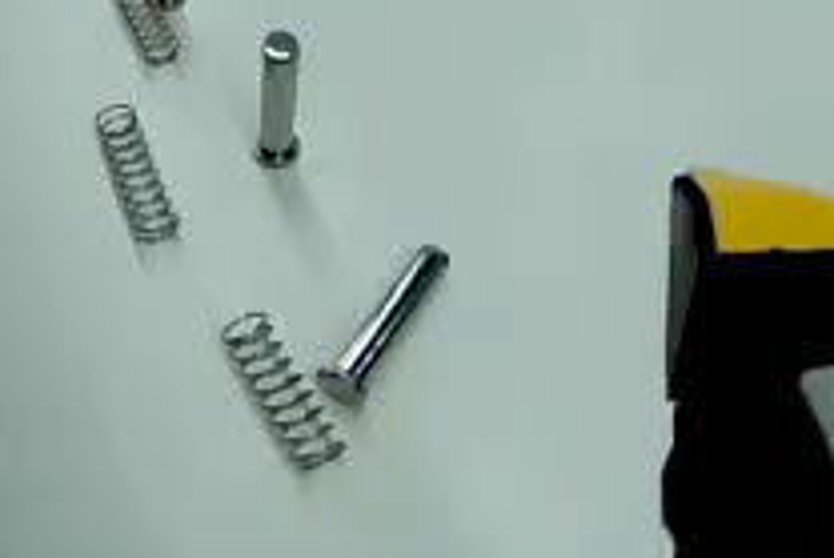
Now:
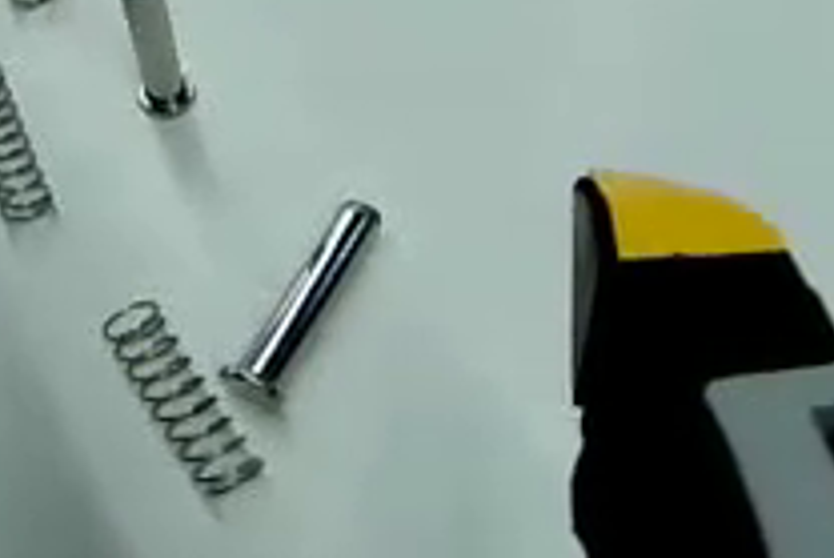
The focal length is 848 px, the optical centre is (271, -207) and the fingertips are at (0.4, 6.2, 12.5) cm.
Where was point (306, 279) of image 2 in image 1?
[386, 304]
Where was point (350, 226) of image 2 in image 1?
[425, 265]
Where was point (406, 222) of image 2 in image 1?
[470, 266]
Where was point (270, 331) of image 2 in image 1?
[356, 343]
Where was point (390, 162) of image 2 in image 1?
[461, 217]
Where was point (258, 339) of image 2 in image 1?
[346, 348]
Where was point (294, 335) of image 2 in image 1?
[376, 347]
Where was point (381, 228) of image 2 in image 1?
[449, 269]
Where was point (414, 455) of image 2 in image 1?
[470, 449]
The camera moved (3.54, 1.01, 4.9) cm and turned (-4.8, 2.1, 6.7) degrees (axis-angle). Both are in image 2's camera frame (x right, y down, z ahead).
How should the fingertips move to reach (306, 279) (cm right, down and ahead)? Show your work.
In image 1: (386, 304)
Lens distortion: too large to triangulate
Depth by eye ≈ 18.2 cm
Right of the camera ≈ 0.9 cm
Down from the camera ≈ 11.8 cm
Offset = (right, down, depth) - fingertips = (0.9, 11.8, 18.2) - (0.4, 6.2, 12.5) = (0.5, 5.6, 5.7) cm
Would the fingertips close on that exact spot? no
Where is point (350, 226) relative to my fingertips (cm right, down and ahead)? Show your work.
In image 1: (425, 265)
Lens distortion: too large to triangulate
Depth by eye ≈ 19.4 cm
Right of the camera ≈ 2.0 cm
Down from the camera ≈ 10.9 cm
Offset = (right, down, depth) - fingertips = (2.0, 10.9, 19.4) - (0.4, 6.2, 12.5) = (1.6, 4.7, 6.9) cm
Would the fingertips close on that exact spot? no
